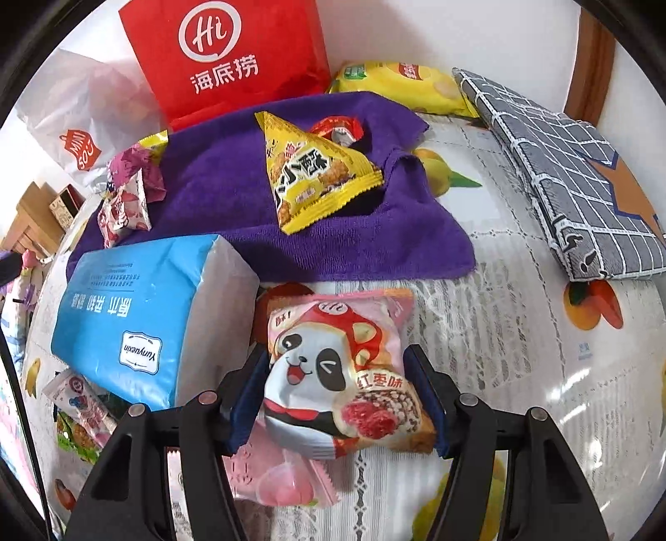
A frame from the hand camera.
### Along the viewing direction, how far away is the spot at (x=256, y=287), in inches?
That's 6.1 inches.

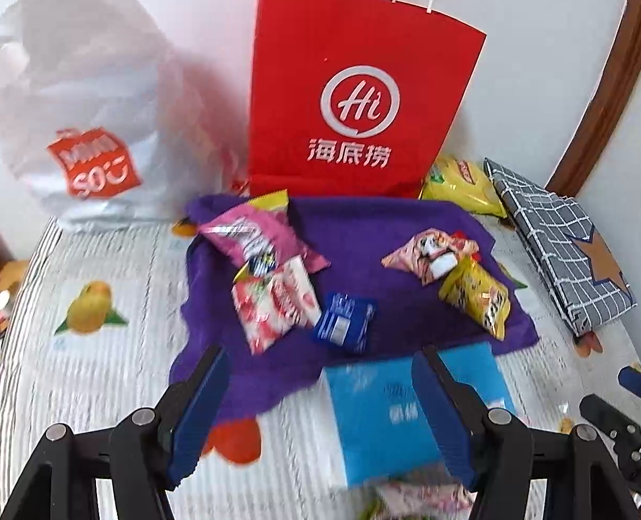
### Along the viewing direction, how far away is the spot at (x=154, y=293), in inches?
That's 11.7 inches.

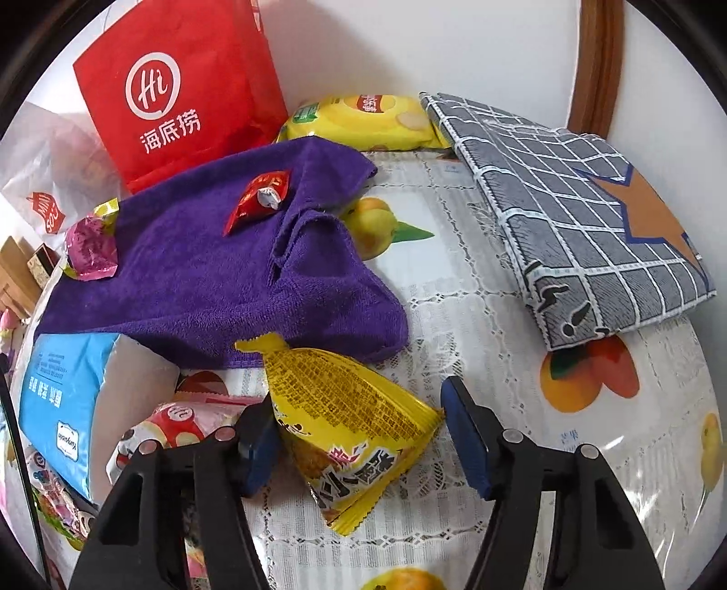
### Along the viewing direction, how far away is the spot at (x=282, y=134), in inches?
That's 9.7 inches.

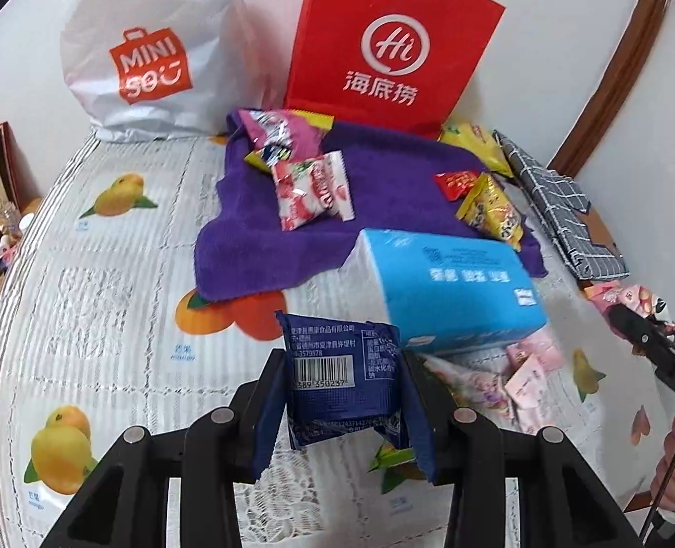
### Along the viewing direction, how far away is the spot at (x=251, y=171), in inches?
That's 10.2 inches.

